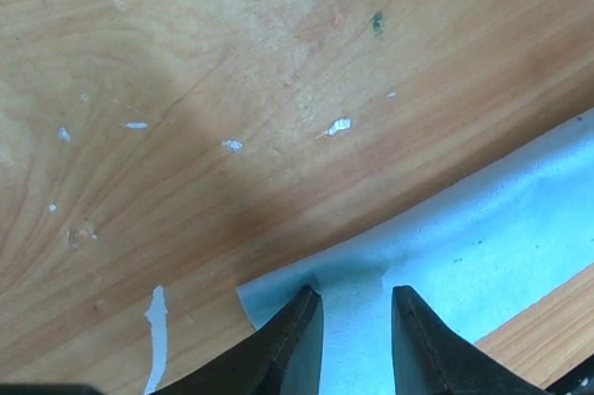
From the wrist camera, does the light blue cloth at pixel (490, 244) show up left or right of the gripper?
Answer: Right.
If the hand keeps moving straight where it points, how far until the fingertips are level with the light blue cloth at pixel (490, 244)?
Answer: 2.1 centimetres.
